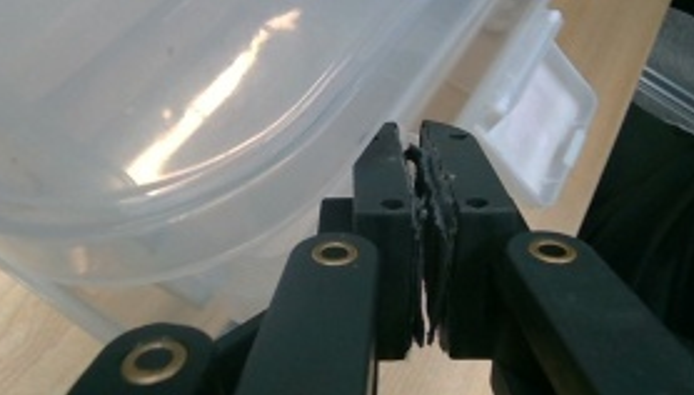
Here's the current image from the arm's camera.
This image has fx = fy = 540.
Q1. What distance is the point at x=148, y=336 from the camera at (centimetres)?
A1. 6.5 cm.

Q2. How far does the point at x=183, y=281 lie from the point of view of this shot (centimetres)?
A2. 25.0 cm, roughly.

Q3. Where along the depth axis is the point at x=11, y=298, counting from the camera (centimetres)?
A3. Roughly 22.7 cm.

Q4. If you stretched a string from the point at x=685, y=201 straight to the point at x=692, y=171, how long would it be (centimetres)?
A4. ~5.0 cm

